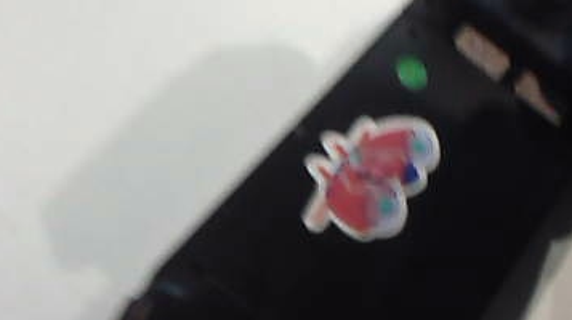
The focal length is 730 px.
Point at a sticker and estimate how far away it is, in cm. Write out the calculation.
Location: (369, 170)
Opposite edges: (312, 174), (427, 181)
Size in pixels = √((427 − 312)² + (181 − 174)²) = 115 px
Real size ≈ 3.7 cm
Distance from the camera = focal length × real size ÷ size in pixels = 730 × 3.7 ÷ 115 = 23.5 cm
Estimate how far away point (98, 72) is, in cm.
23.9
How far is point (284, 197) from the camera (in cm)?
21.7
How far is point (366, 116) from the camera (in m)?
0.234
